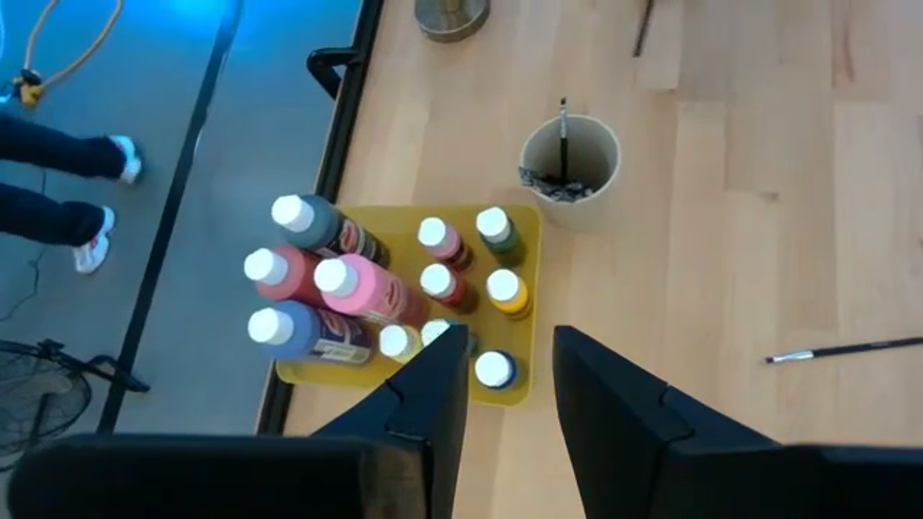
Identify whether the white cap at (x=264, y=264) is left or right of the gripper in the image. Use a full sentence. Relative to the gripper, the white cap at (x=264, y=264) is on the left.
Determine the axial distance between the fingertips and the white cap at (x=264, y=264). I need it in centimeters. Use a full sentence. The forward offset of the white cap at (x=264, y=264) from the gripper's fingertips along the gripper's pointing direction is 25.9 centimetres.
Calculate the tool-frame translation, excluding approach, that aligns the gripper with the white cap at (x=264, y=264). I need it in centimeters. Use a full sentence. To center the white cap at (x=264, y=264) on the tool axis, the gripper moves 17.5 centimetres to the left and 7.4 centimetres down.
